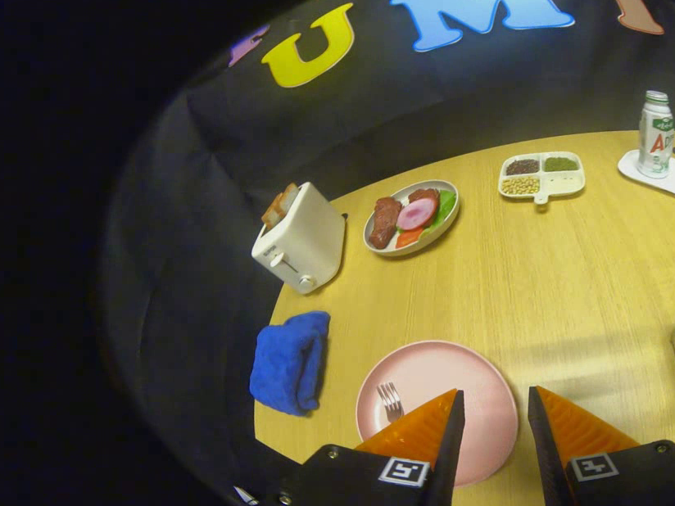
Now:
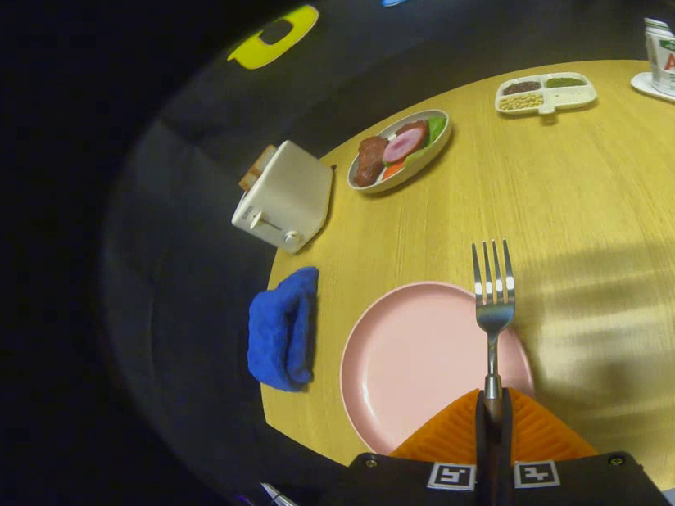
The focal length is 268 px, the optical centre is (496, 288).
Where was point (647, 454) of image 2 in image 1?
hidden
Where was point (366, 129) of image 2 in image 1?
[379, 182]
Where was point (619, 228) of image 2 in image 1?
[584, 312]
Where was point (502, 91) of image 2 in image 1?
[505, 169]
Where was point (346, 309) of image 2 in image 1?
[359, 356]
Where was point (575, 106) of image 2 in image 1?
[565, 195]
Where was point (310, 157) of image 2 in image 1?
[324, 200]
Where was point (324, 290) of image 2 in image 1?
[335, 334]
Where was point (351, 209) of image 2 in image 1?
[364, 265]
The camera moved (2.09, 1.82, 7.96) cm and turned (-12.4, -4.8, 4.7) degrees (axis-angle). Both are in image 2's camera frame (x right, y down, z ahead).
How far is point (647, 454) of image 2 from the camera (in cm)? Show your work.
Same point in image 1: hidden, so can't triangulate
Depth ≈ 13.5 cm
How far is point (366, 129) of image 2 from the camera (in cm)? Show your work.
Same point in image 1: (379, 182)
Lens distortion: too large to triangulate
Depth ≈ 51.3 cm
